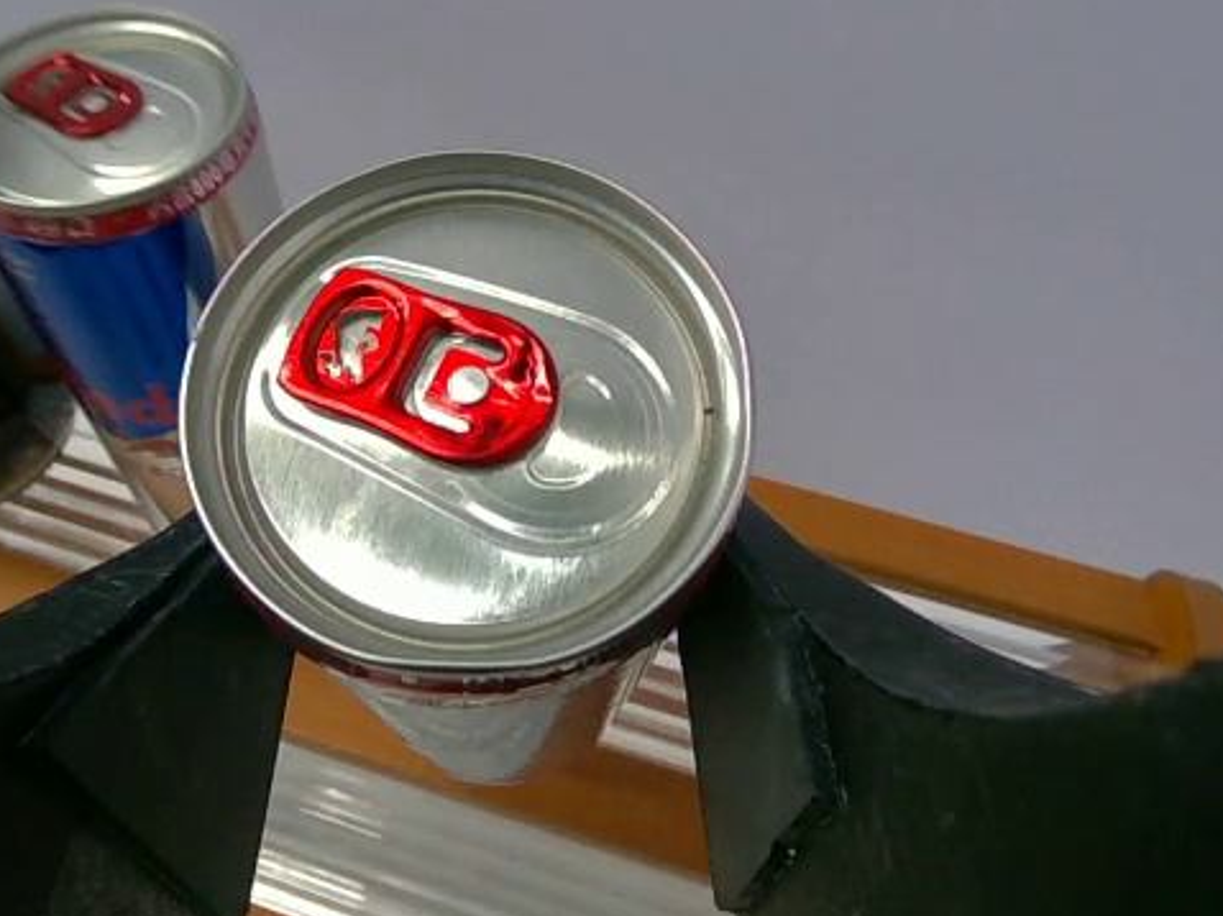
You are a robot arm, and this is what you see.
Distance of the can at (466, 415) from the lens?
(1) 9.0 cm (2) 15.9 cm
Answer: (1) 9.0 cm
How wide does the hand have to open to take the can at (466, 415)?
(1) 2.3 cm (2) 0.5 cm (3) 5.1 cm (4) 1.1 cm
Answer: (3) 5.1 cm
